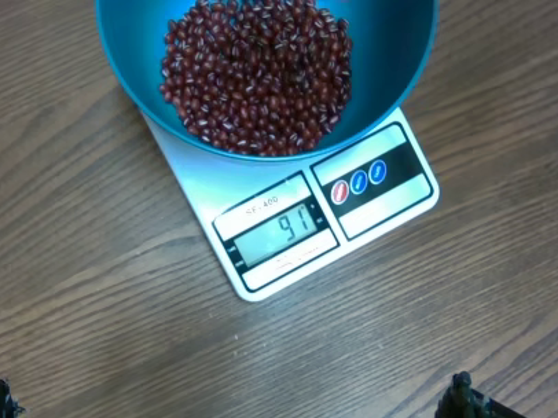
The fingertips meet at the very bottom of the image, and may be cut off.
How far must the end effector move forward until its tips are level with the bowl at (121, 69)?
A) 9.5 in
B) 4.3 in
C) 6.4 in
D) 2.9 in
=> C) 6.4 in
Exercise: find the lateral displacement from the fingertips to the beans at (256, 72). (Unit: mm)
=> Right 14 mm.
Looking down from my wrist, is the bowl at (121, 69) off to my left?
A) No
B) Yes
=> B) Yes
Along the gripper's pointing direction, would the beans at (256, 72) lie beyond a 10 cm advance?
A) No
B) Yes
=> B) Yes
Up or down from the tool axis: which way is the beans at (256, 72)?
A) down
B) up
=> B) up
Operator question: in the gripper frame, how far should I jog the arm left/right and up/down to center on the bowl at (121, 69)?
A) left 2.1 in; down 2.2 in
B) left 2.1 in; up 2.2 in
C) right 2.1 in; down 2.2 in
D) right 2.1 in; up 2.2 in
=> B) left 2.1 in; up 2.2 in
